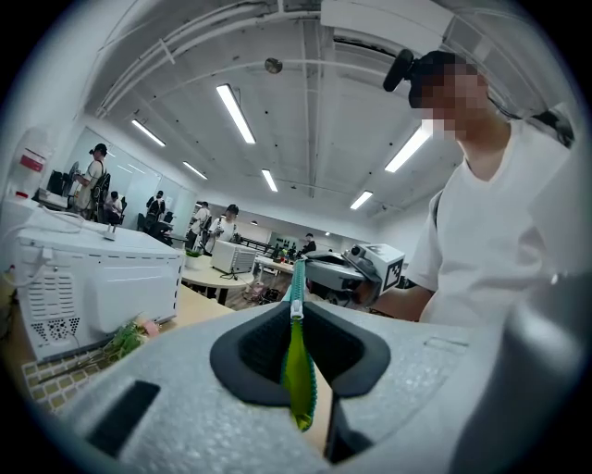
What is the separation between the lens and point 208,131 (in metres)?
3.168

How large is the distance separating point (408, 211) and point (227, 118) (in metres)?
5.425

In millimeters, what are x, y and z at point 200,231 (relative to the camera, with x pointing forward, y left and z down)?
(3325, 2584, -22)

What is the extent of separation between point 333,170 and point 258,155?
2337 millimetres

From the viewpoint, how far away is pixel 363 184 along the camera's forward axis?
3729mm

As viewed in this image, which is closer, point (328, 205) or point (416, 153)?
point (416, 153)

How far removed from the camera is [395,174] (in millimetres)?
2768

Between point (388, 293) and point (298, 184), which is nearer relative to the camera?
point (388, 293)

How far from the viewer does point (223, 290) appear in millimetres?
1252

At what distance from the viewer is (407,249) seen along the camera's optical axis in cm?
300.9

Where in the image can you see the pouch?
(298,370)

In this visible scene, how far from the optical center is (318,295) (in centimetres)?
25.8

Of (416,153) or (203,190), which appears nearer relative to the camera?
(416,153)

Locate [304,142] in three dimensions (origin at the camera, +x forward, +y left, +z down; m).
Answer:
(2.992, -0.206, -2.174)

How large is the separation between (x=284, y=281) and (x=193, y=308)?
166.67 inches

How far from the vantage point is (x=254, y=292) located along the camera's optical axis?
2679 millimetres

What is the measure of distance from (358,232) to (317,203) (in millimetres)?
1921

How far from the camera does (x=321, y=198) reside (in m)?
5.326
